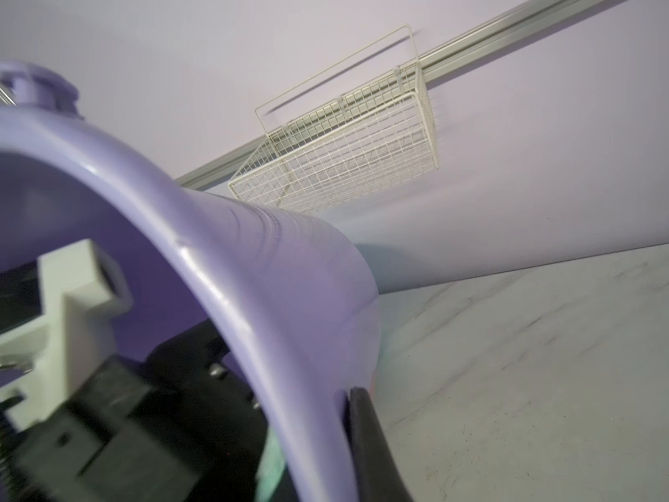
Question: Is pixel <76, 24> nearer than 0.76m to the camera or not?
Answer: yes

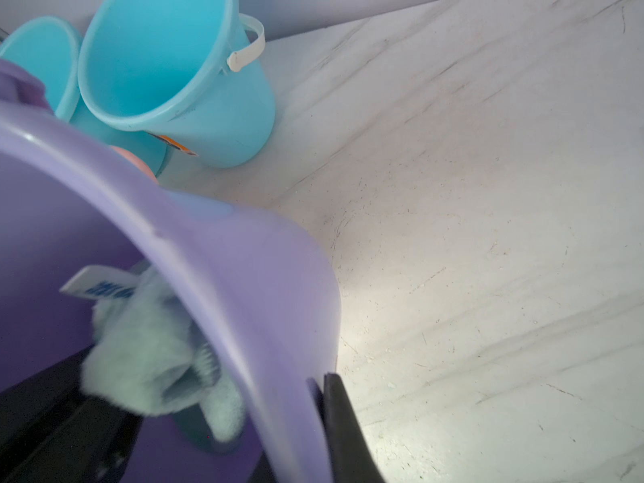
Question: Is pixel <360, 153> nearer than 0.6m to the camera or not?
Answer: yes

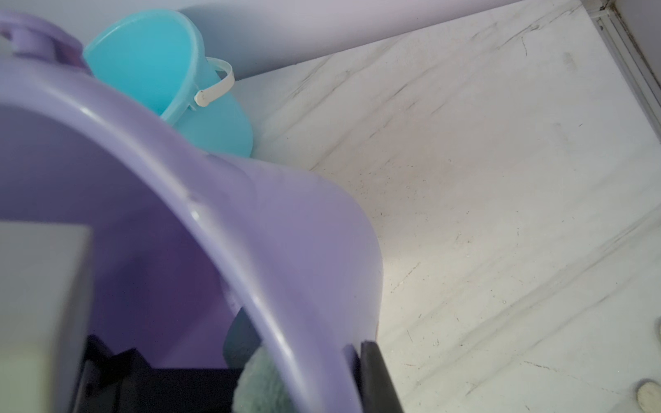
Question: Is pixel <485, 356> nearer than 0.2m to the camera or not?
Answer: no

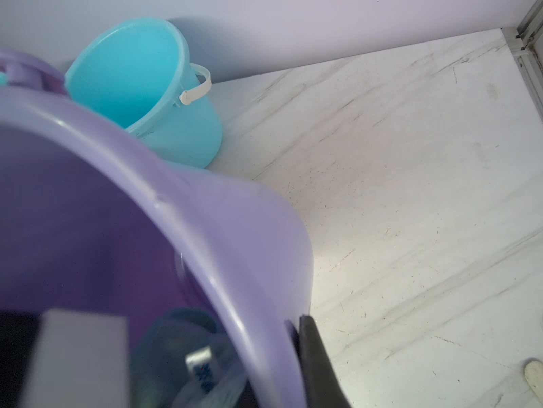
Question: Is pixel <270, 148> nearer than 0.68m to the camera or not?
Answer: yes

